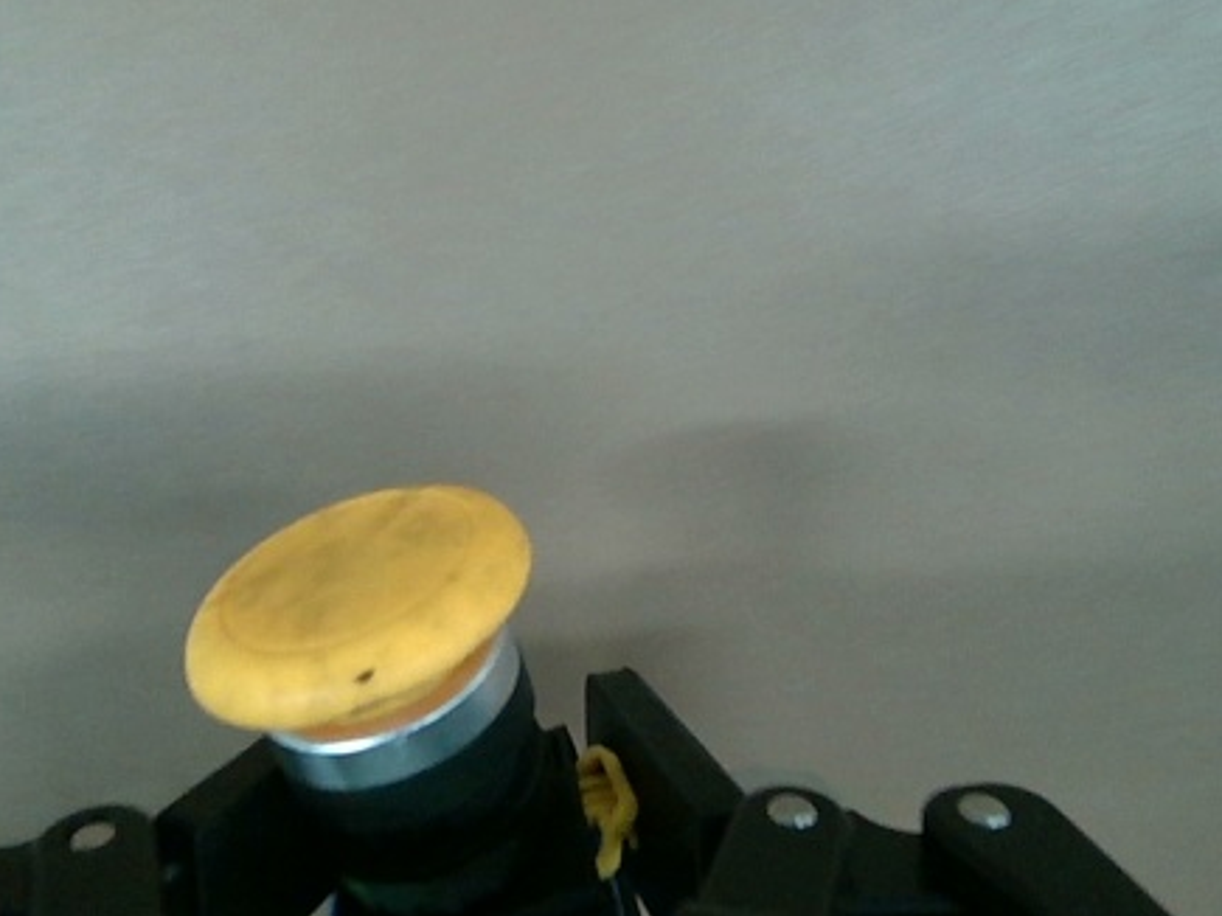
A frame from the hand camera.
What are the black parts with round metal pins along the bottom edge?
They look like the jaws and linkages of a gripper.
camera to the item at (x=394, y=684) distance pls
Round it. Say it as you would aloud.
Eleven centimetres.
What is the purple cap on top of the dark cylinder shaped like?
It's yellow, not purple, and roundish.
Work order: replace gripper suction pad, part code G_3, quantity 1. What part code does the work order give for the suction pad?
The part code is G_3.
Jaw opening for the item at (x=394, y=684)? Round it. Say it as you would aloud.
Four centimetres.
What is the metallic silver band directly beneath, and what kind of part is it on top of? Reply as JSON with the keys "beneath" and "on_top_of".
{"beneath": "rounded cap", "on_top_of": "dark cylinder"}
